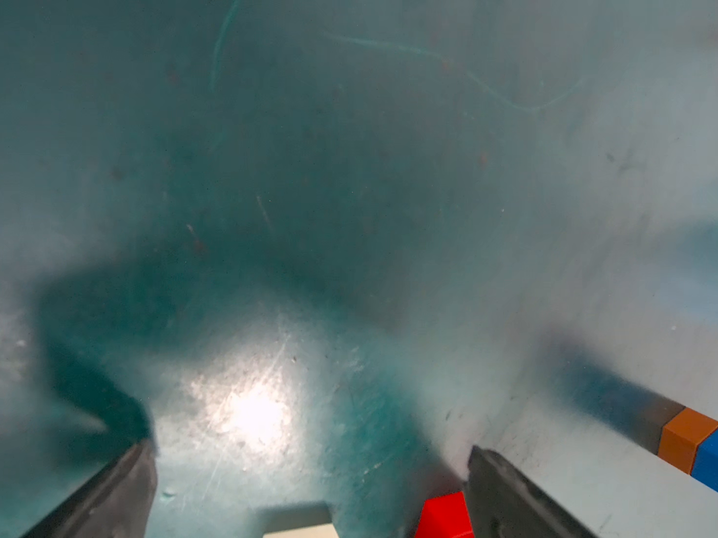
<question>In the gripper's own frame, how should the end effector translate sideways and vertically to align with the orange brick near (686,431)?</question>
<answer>right 27.4 centimeters / down 11.0 centimeters</answer>
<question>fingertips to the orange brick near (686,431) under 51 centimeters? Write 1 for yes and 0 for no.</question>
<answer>1</answer>
